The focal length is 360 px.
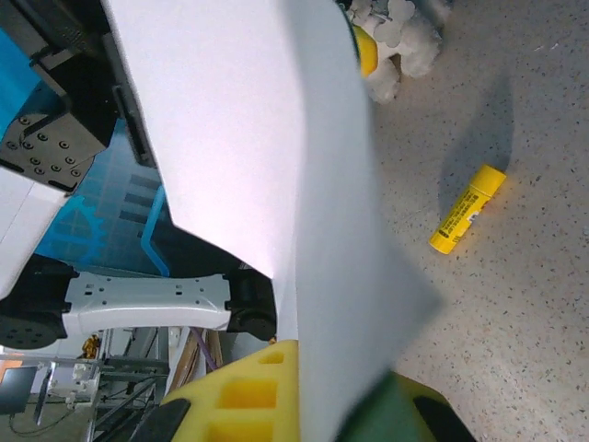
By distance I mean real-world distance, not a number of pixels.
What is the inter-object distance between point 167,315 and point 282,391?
1.366 ft

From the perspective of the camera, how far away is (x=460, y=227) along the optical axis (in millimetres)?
361

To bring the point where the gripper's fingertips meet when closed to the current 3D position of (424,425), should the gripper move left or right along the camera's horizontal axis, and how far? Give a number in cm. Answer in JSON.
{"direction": "right", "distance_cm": 1.8}

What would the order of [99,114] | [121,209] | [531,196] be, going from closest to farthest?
[99,114], [531,196], [121,209]

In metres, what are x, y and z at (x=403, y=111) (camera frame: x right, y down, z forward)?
(0.152, -0.159, 0.505)

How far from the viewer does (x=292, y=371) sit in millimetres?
73

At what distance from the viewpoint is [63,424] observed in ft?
9.754

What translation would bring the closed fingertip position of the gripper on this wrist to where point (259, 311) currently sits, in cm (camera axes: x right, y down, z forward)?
(-4.9, 8.1, 38.6)

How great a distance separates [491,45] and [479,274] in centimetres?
26.0

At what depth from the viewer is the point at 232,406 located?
7.0cm

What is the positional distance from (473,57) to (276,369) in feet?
1.529

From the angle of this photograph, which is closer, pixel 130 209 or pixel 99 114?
pixel 99 114

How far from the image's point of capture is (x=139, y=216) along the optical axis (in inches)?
29.00

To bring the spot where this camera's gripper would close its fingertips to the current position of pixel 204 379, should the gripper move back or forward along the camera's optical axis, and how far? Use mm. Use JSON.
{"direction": "back", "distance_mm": 23}

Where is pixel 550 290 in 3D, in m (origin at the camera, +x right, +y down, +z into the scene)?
(0.210, 0.054, 0.294)

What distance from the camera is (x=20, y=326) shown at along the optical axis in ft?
1.252

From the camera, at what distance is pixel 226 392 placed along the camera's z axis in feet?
0.228

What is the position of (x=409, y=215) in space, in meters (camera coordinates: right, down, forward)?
(0.142, -0.012, 0.448)

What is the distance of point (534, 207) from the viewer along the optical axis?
0.321 metres

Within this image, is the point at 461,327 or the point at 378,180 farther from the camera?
the point at 378,180

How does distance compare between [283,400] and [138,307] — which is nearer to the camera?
[283,400]

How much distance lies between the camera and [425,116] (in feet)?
1.527

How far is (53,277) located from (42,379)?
3.439 metres

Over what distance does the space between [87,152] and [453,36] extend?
445 millimetres

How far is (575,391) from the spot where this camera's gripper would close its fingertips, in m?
0.282

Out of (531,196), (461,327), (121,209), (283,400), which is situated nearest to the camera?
(283,400)

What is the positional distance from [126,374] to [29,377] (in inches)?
30.15
